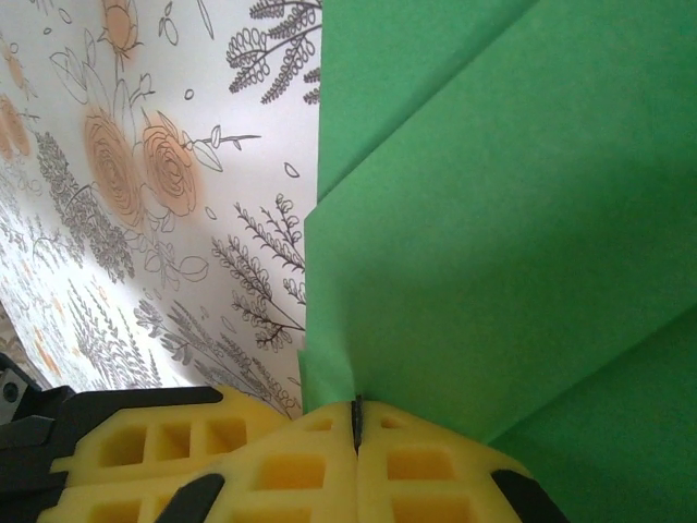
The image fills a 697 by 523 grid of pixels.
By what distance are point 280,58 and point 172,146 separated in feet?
0.17

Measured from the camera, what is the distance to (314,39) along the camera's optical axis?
70 millimetres

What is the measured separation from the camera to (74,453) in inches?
3.86

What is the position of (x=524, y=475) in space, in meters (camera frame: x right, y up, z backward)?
(0.025, -0.031, -0.061)

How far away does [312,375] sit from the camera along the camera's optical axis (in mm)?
106

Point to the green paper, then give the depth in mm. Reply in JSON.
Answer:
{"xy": [490, 219], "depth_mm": 58}

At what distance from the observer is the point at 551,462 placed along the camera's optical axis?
6.7 centimetres

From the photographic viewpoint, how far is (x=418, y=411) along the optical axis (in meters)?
0.08

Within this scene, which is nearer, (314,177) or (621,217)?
(621,217)

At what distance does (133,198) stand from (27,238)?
204mm

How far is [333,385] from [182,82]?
7.9cm

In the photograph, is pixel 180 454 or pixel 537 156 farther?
pixel 180 454

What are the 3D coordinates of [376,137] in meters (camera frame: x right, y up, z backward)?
(0.004, 0.019, -0.067)

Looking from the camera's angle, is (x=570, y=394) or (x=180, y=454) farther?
(x=180, y=454)

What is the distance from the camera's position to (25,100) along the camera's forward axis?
18.0cm

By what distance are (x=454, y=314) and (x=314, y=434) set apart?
33 millimetres

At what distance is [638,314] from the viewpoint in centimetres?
5.1

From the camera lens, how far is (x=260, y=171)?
9.3 cm
